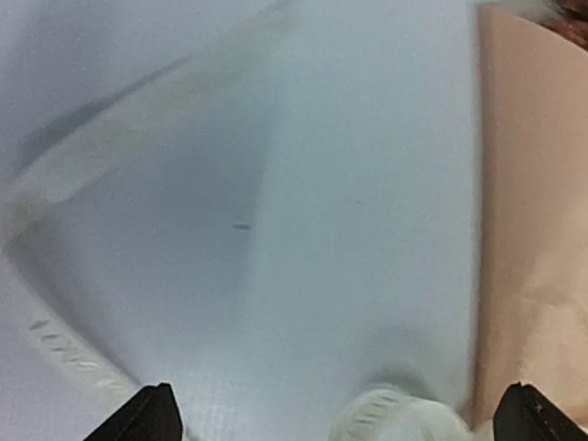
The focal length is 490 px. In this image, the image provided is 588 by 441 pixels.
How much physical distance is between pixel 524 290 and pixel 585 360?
0.210 feet

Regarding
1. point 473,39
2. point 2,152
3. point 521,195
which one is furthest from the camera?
point 473,39

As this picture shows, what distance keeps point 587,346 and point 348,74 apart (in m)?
0.215

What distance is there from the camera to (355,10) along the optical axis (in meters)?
0.269

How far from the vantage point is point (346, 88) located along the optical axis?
26.2 cm

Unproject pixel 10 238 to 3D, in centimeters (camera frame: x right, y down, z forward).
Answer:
(-13.2, 1.1, 20.1)

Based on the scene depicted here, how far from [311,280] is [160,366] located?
0.285 ft

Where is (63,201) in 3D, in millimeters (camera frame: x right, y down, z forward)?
(-108, -7, 210)

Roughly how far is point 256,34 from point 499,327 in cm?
21.5

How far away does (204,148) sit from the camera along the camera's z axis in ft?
0.768

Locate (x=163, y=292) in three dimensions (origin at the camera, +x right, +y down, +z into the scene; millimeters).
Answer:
(-62, 34, 223)

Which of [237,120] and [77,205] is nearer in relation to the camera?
[77,205]

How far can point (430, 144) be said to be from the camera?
0.278 metres

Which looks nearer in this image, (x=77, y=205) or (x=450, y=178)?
(x=77, y=205)

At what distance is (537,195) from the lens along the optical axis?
9.88 inches

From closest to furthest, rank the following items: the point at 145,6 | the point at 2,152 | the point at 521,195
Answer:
the point at 2,152 < the point at 145,6 < the point at 521,195

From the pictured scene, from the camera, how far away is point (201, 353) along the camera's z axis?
226mm

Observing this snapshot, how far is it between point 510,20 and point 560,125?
0.083m

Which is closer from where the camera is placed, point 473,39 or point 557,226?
point 557,226

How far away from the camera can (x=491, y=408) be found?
0.845 feet

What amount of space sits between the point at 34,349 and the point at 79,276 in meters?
0.041

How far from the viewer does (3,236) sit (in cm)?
20.0

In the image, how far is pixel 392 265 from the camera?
10.35 inches
